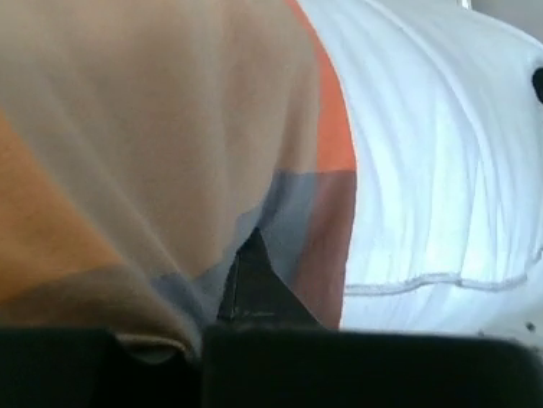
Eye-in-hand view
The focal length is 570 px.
The estimated depth of the surface at [236, 287] from the camera is 0.10 metres.
Measured from the camera, the farther of the surface at [467, 104] and the surface at [416, 384] is the surface at [467, 104].
In this photo, of the surface at [539, 114] and the surface at [192, 277], the one closer to the camera is the surface at [192, 277].
The distance between the lens and the surface at [509, 186] is 0.25 metres.
distance from the surface at [509, 186] to the surface at [467, 104] is roughly 0.04 metres
The range from the camera to the surface at [460, 156] is 0.24 metres.
Between the surface at [236, 287] and the surface at [416, 384], the distance is 0.07 metres.
